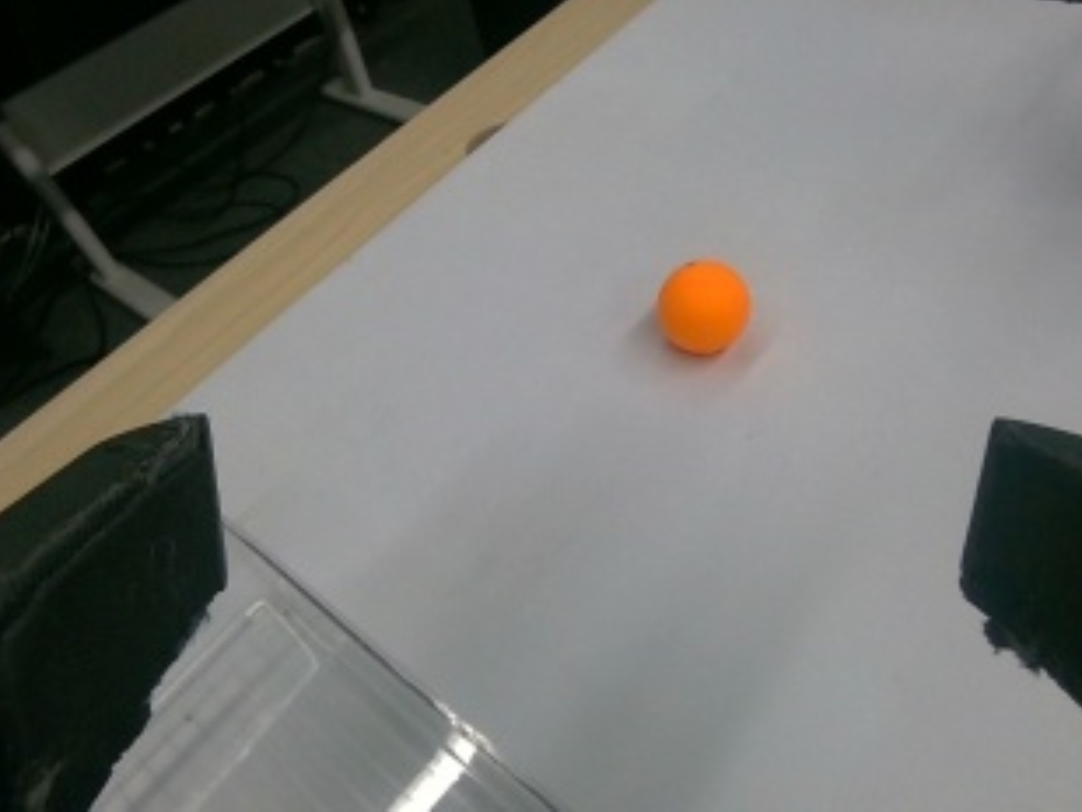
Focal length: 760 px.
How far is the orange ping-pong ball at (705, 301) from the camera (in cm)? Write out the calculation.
Actual span ≈ 4.1 cm
Edge pixels: (705, 260), (705, 355)
Span in the image = 355 - 260 = 95 px
Depth = focal length * actual span / span in the image = 760 * 4.1 / 95 = 32.8 cm
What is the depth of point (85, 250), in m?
1.554
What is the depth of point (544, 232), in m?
0.420
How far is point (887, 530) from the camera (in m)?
0.281
